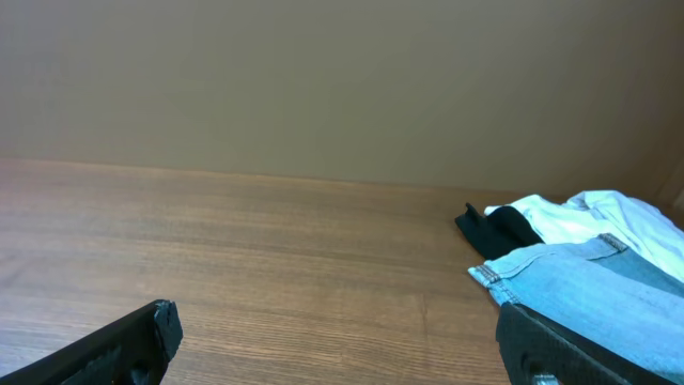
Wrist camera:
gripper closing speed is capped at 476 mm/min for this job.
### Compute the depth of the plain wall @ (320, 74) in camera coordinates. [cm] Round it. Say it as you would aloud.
fifty-five centimetres

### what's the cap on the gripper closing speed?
it's capped at 476 mm/min.

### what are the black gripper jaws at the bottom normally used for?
they're used for grabbing and holding things.

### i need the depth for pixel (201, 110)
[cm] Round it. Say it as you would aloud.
sixty centimetres

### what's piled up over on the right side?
some clothes or fabric

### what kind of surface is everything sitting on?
it's a brown surface with a wood grain look.

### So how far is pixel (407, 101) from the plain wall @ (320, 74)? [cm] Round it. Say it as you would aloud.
fifteen centimetres

